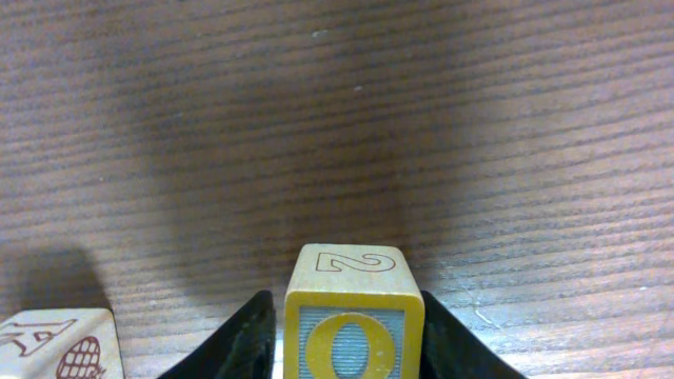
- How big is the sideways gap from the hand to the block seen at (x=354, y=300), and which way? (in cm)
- 0.4 cm right
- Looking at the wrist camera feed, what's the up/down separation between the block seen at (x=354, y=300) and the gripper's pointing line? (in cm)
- 1.9 cm up
